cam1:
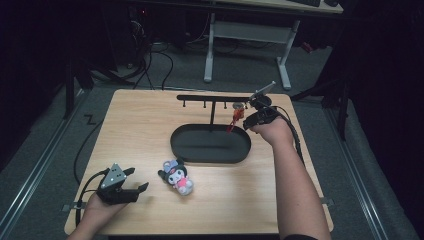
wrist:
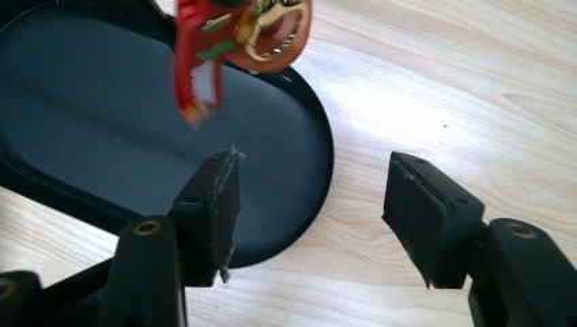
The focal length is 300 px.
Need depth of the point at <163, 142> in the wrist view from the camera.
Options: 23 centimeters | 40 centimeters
23 centimeters
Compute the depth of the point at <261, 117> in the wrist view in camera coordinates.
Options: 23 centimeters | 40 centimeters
23 centimeters
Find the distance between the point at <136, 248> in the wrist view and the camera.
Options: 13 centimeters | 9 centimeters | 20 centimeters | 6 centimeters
6 centimeters
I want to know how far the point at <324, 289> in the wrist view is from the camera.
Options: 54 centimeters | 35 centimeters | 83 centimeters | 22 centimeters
22 centimeters
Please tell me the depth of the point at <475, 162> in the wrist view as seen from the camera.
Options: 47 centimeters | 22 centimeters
22 centimeters
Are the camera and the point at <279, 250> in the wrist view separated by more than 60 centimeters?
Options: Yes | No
No
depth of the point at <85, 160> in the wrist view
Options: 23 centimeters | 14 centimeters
23 centimeters
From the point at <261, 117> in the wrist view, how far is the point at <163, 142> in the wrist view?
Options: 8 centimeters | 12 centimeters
8 centimeters
